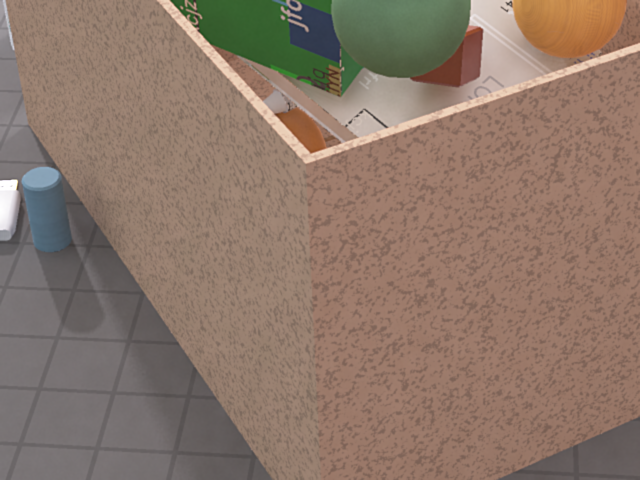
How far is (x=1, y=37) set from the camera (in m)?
1.06

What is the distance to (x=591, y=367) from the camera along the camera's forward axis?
71.8cm

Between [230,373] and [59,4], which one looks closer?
[230,373]

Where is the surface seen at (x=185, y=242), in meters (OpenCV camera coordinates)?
(-0.065, 0.001, 0.739)

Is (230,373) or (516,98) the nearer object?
(516,98)

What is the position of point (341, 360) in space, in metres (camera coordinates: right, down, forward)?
(0.009, 0.049, 0.630)

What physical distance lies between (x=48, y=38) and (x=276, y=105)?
13.2cm

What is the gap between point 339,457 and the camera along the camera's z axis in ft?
2.18

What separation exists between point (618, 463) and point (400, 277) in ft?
0.61

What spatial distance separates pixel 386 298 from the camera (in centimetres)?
62.3

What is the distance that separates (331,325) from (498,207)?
0.08 metres

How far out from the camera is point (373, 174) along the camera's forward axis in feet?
1.90

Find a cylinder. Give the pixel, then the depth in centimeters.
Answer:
(47, 209), 85.5 centimeters

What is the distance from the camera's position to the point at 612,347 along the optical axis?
0.72 m

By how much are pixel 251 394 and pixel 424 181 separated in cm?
17.3

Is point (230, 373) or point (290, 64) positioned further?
point (290, 64)

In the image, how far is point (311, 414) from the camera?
0.65 metres

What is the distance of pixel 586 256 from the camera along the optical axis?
2.197ft
